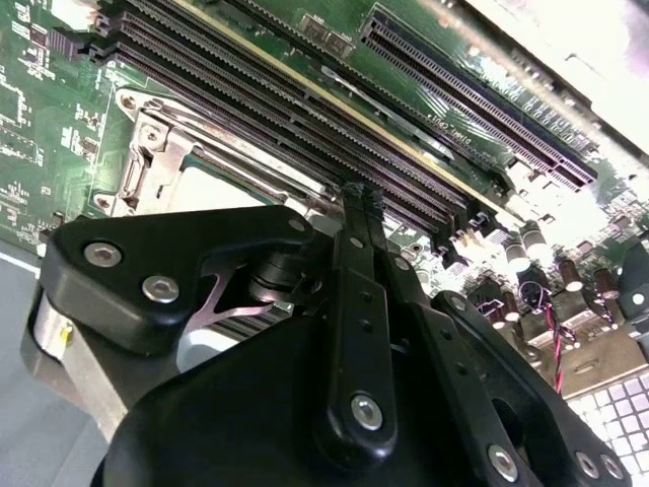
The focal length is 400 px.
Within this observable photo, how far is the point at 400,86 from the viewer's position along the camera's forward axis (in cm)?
12.9

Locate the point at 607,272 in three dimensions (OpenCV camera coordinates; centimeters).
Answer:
(11.8, 1.3, 16.5)

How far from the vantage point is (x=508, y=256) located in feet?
0.536

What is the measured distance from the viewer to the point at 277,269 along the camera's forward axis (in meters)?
0.107

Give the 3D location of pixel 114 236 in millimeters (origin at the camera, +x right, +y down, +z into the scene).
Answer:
(-40, -1, 77)

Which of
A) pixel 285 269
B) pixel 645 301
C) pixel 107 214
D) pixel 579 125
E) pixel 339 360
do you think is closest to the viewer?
pixel 339 360

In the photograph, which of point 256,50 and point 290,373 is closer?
point 290,373

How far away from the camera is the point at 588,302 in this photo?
165 mm

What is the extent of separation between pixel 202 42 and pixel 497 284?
0.150 metres

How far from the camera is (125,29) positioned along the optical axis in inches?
4.81

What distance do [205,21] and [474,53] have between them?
80mm

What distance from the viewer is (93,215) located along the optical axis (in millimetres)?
186

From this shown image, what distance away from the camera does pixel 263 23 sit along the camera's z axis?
11.9 centimetres

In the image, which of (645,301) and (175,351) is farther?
(645,301)

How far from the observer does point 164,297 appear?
7.1 centimetres

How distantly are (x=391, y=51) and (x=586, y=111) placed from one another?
6.6cm

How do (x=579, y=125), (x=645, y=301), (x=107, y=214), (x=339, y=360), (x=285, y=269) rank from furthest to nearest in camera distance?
(x=107, y=214), (x=645, y=301), (x=579, y=125), (x=285, y=269), (x=339, y=360)

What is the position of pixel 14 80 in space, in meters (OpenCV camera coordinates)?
(-0.112, -0.059, 0.145)

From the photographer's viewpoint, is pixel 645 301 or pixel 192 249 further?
pixel 645 301

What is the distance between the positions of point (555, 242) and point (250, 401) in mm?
146

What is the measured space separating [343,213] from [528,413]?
3.02 inches

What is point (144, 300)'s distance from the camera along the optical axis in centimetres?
6.8

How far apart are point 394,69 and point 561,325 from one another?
5.03 inches
